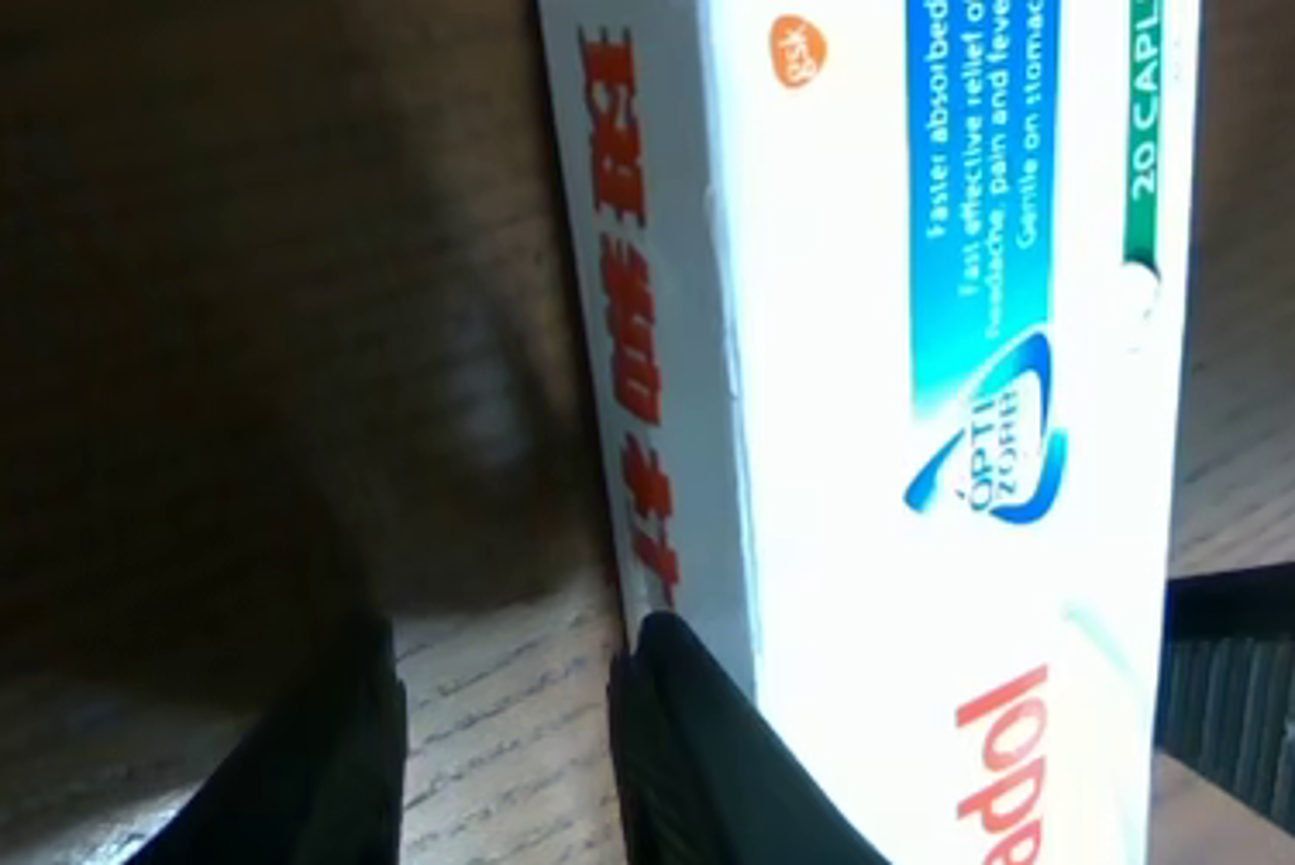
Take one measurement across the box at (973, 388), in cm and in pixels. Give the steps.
Physical size ≈ 5.1 cm
Endpoints: (605, 438), (1178, 361)
Size in the image = √((1178 - 605)² + (438 - 361)²) = 578 px
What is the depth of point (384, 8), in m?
0.087
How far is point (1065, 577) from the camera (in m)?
0.100
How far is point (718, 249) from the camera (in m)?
0.077
